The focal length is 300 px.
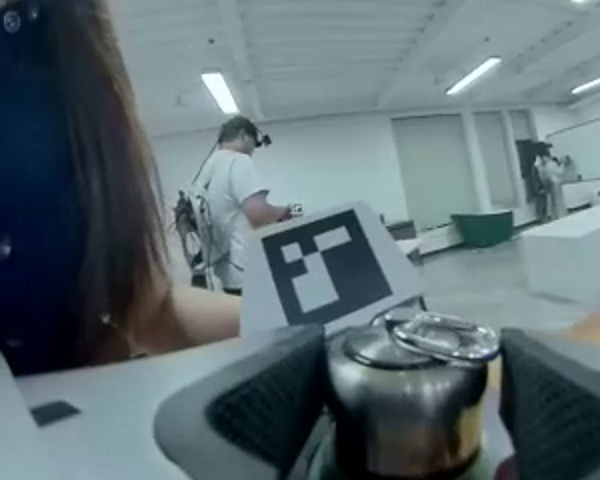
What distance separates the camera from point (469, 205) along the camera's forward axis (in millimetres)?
4248

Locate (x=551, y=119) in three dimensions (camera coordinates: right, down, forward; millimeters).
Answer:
(4293, -2037, 3741)

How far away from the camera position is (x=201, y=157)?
444.9cm

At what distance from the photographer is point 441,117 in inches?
162.49

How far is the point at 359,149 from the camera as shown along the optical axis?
4.264 meters

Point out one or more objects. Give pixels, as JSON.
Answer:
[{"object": "lid", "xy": [411, 401]}]

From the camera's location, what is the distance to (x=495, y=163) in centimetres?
408.0

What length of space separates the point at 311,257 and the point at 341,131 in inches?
176.94

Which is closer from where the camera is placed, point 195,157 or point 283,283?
point 283,283

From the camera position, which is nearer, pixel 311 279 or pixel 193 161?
pixel 311 279

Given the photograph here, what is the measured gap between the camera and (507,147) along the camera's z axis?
4006 mm

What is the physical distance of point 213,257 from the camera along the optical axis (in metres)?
1.542

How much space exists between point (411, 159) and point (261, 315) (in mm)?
4589

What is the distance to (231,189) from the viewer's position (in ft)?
4.682

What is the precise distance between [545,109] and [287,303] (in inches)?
235.62

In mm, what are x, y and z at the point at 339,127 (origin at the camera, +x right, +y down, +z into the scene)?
(516, -1666, 4307)
